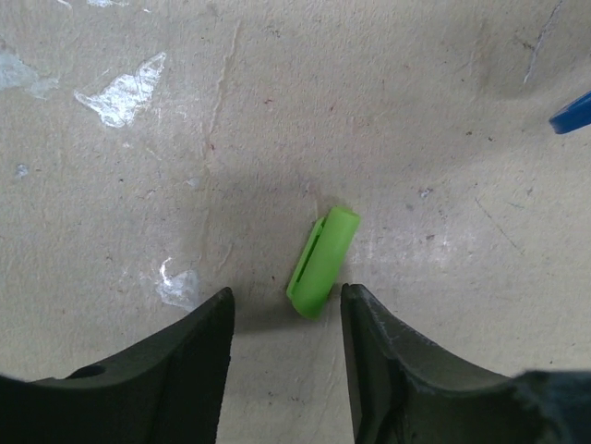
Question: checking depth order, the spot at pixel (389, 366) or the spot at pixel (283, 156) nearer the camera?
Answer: The spot at pixel (389, 366) is nearer the lens.

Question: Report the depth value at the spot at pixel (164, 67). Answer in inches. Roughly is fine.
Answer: That's 5 in.

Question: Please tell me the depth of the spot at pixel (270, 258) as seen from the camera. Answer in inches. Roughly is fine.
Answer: Looks like 6 in.

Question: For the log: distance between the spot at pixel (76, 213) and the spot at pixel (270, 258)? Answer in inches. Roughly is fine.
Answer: Best guess: 3 in.

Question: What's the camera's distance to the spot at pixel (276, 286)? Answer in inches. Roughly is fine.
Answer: Somewhere near 6 in.

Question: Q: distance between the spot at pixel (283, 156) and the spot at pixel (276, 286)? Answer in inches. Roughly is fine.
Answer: I get 2 in.

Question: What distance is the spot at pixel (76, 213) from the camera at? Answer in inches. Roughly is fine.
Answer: About 5 in.

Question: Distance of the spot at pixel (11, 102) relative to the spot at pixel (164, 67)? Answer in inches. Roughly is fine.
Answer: I'd say 2 in.

